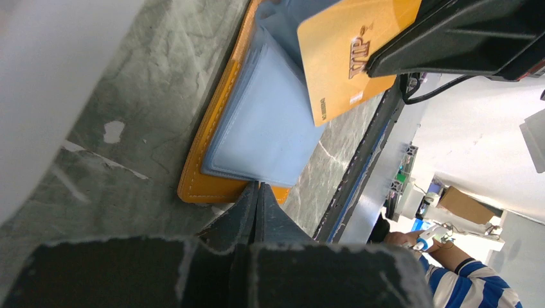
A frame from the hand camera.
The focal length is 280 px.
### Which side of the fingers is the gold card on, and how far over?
right: 37 mm

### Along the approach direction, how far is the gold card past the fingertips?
27 mm

